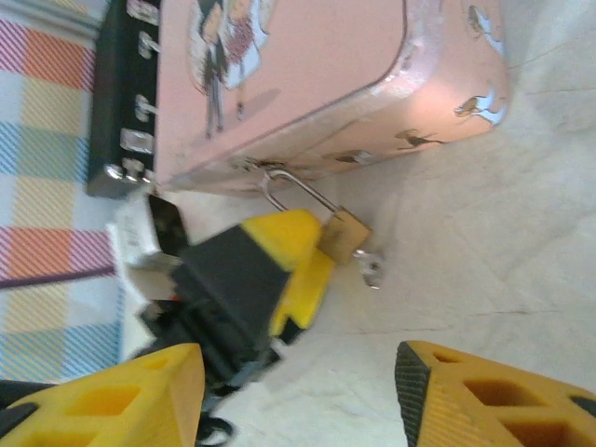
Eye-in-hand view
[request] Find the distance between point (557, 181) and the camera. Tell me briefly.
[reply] The depth is 16.0 cm.
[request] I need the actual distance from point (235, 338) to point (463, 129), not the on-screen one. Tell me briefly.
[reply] Looks like 15.0 cm.
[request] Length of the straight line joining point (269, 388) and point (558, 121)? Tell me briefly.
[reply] 27.2 cm
